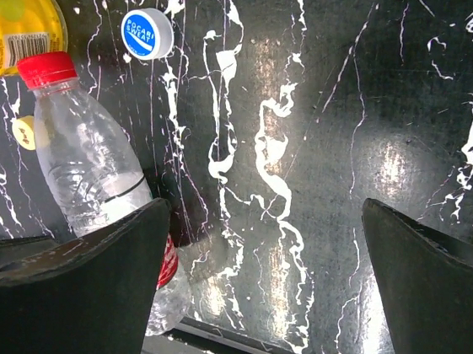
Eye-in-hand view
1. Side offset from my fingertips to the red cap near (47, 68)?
Left: 134 millimeters
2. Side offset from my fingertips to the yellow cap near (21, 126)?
Left: 220 millimeters
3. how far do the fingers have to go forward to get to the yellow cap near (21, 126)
~134 millimeters
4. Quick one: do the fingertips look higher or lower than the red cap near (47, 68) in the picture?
Lower
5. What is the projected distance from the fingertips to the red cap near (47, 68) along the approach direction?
~92 millimeters
